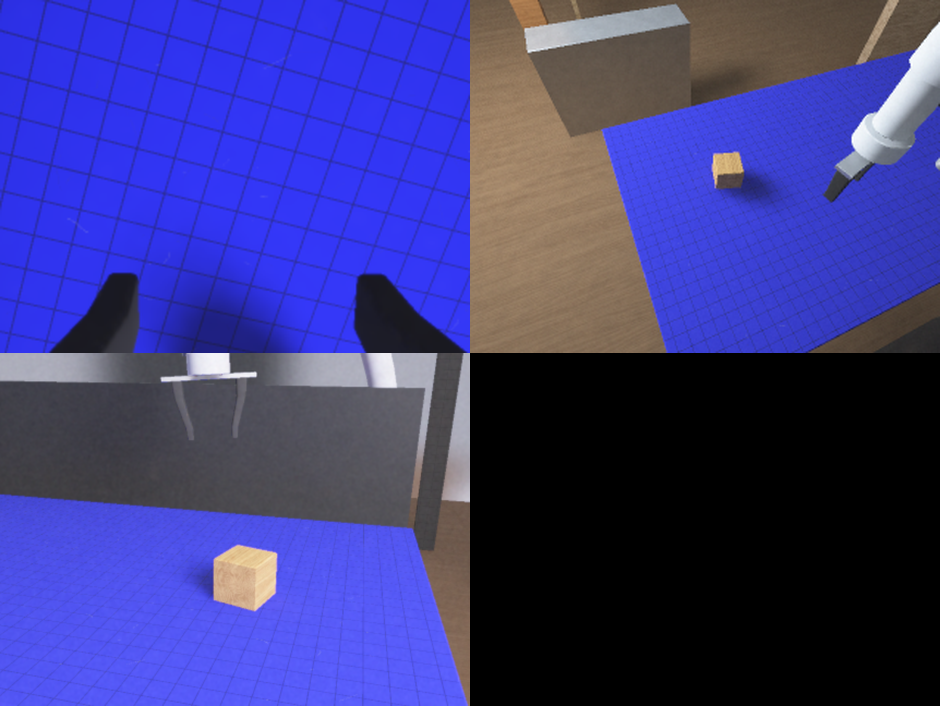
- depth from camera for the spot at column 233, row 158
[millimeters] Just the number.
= 298
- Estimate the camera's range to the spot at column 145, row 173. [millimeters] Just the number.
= 296
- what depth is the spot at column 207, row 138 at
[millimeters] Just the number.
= 293
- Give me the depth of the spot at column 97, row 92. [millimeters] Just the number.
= 276
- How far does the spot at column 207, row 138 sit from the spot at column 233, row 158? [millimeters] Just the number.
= 19
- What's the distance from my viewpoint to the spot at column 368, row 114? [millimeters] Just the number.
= 298
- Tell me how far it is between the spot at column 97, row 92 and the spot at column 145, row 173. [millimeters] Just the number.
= 55
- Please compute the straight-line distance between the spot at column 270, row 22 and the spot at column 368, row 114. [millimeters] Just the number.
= 79
